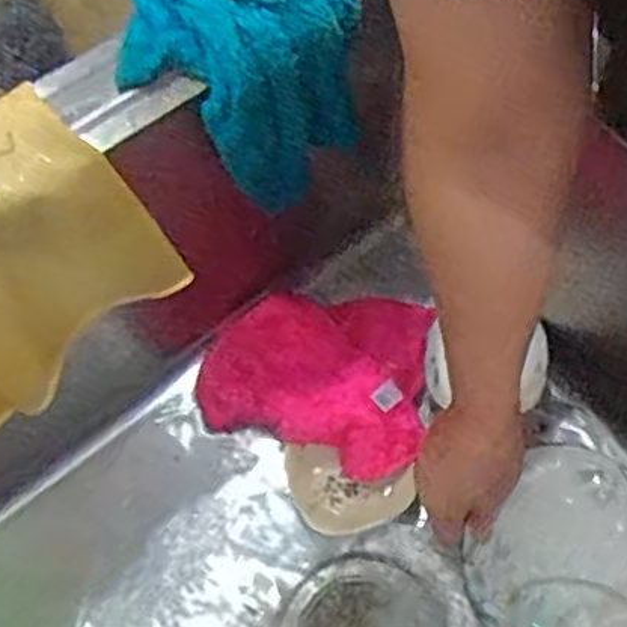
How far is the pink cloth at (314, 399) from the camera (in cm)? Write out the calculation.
Opposite edges: (195, 388), (424, 388)
Real span ≈ 17.0 cm
Apparent span = 424 - 195 = 229 px
Focal length ≈ 900 px
Depth = focal length · real span / apparent span = 900 · 17.0 / 229 = 66.8 cm
